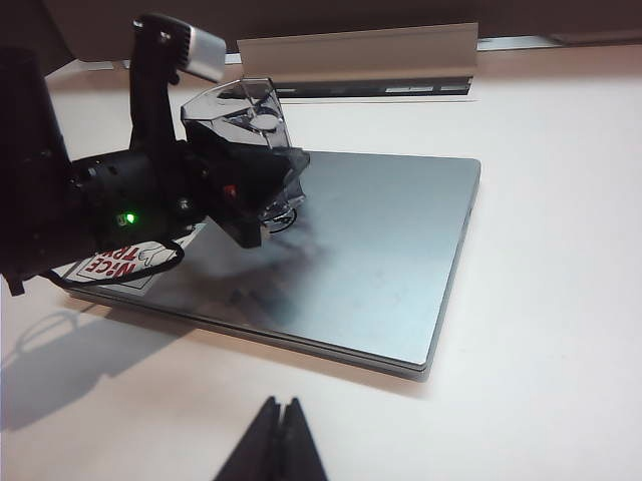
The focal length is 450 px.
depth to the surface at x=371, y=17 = 662 millimeters
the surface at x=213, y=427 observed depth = 289 millimeters
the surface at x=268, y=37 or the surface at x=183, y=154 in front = The surface at x=183, y=154
